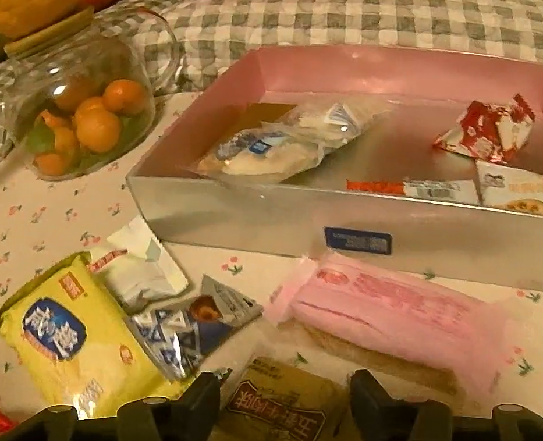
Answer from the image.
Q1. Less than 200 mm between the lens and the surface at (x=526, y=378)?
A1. Yep

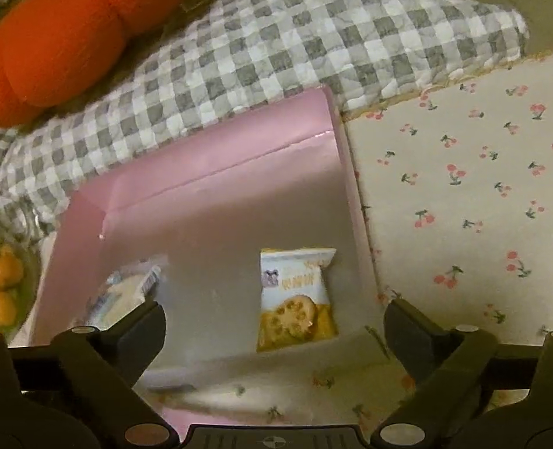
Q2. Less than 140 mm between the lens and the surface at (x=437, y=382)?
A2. Yep

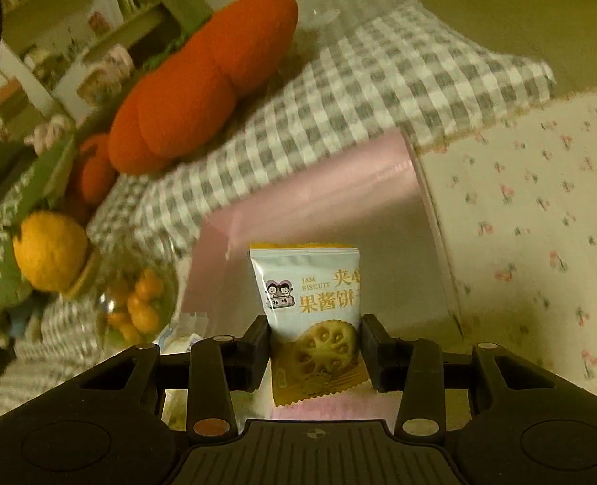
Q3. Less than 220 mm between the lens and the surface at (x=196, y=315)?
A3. Nope

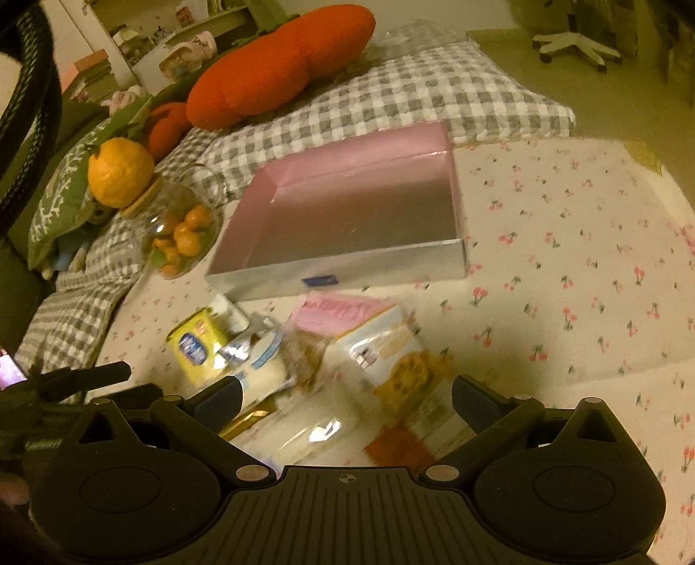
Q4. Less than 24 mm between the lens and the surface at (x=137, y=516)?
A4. Nope

